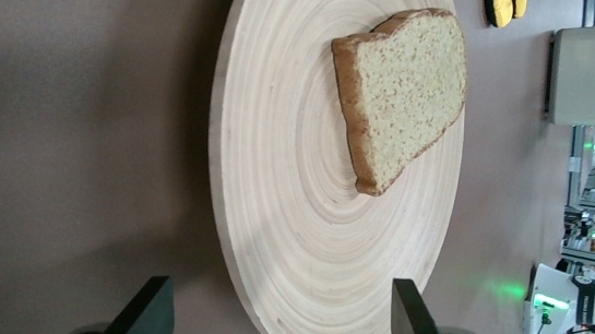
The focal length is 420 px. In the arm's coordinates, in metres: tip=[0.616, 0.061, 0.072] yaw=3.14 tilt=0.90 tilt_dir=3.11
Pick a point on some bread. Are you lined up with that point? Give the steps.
Bread: pixel (403, 71)
Where the gripper would land if lowered straight down: (167, 263)
Offset right in the image ~ 0.182 m
Offset up in the image ~ 0.099 m
Image right, in the arm's axes = (cos(yaw), sin(yaw)) = (cos(3.14), sin(3.14)) = (-1.000, 0.002)
Image up, in the arm's axes = (-sin(yaw), cos(yaw)) = (-0.002, -1.000)
Move = offset right * image right + offset up * image up = 0.182 * (-1.000, 0.002) + 0.099 * (-0.002, -1.000) = (-0.182, -0.099) m
New position = tip + move = (0.616, 0.061) + (-0.182, -0.099) = (0.434, -0.038) m
Distance to move = sqrt((-0.182)**2 + (-0.099)**2) = 0.207 m
Lined up (within 0.02 m)? 0.207 >= 0.02, so no
